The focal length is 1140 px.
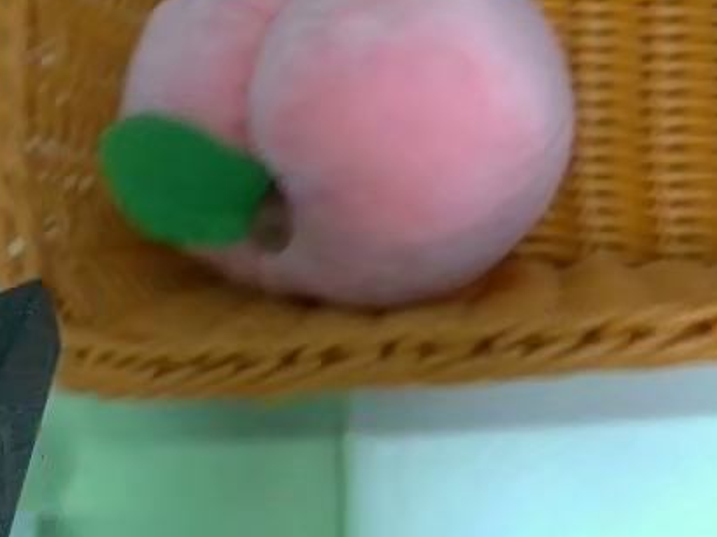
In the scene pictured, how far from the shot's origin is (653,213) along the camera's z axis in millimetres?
353

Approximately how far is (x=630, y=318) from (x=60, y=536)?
0.21m

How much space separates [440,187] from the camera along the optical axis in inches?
10.59

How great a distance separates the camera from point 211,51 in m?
0.28

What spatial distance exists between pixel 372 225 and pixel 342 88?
0.03 m

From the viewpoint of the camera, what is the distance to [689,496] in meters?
0.34

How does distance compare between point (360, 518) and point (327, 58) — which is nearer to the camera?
point (327, 58)

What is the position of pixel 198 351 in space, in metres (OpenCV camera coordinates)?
(-0.040, 0.021, 0.287)

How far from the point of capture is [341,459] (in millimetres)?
363

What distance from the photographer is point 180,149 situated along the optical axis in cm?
27.8

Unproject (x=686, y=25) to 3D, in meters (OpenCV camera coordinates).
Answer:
(0.104, -0.077, 0.364)

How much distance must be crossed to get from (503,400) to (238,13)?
149 mm

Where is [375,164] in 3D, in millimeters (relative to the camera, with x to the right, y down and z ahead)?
(4, -23, 265)

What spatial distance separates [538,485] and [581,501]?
14 mm

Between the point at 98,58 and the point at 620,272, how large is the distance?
0.547 ft

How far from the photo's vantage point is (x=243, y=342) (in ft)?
0.94

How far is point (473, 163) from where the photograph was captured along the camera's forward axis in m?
0.27

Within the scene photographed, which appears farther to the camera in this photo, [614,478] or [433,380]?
[614,478]

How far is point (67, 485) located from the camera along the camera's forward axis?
0.38 meters

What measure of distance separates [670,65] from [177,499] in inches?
8.34
